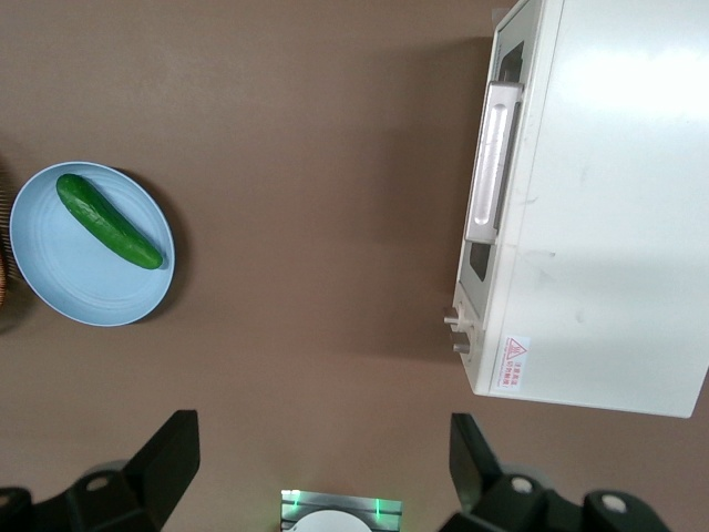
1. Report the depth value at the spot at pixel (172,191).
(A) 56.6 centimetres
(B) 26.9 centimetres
A
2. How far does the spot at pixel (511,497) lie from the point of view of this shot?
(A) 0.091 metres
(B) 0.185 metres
A
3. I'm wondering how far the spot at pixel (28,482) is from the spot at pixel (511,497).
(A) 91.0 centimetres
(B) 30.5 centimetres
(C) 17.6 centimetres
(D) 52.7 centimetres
A
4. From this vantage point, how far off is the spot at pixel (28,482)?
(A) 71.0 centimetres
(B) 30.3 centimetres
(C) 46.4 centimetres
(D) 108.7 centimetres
A
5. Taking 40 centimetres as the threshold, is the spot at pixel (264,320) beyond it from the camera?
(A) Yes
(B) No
A
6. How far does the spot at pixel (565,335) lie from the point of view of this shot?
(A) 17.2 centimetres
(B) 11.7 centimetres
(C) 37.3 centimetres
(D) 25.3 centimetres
C
